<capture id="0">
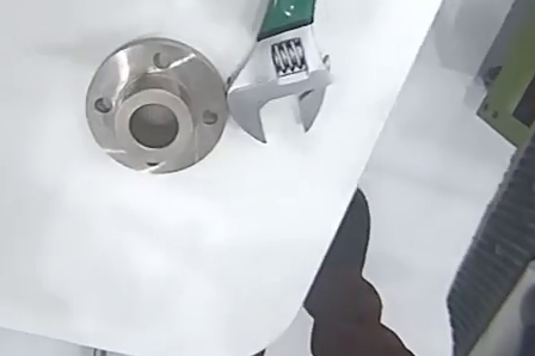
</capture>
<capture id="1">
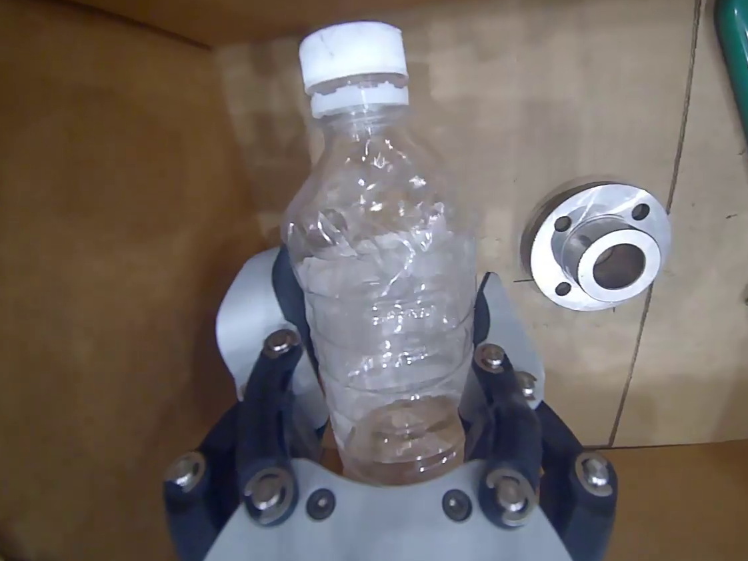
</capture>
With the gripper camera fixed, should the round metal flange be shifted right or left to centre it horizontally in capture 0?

Right

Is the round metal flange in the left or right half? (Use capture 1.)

Right

